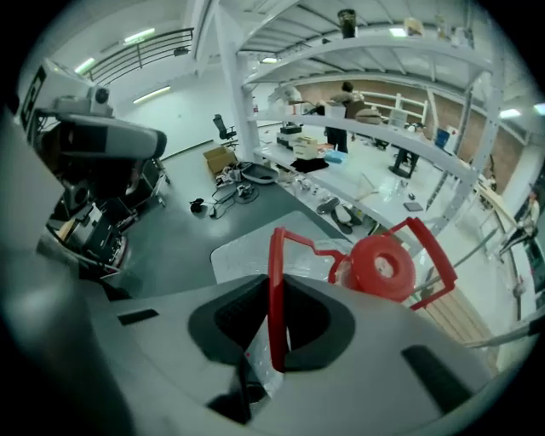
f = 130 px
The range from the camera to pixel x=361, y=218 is 41 in.
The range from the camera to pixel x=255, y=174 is 61 in.
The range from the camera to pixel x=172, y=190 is 70 in.
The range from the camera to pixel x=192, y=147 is 163 in.
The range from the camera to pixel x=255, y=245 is 28 in.
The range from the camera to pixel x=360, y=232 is 40 in.
